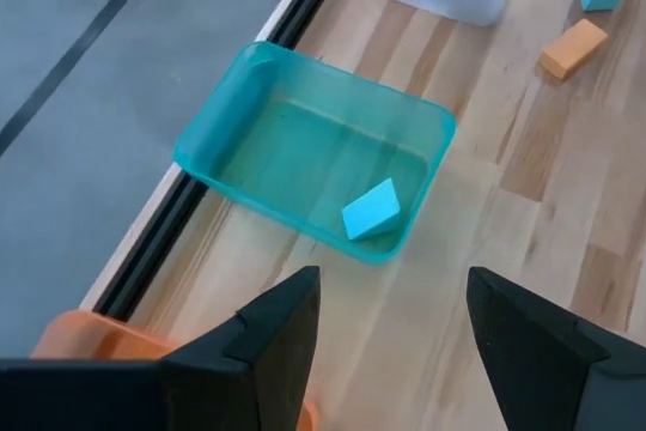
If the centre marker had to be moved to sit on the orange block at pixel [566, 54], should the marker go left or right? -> right
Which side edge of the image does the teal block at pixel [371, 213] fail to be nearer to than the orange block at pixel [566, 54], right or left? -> right
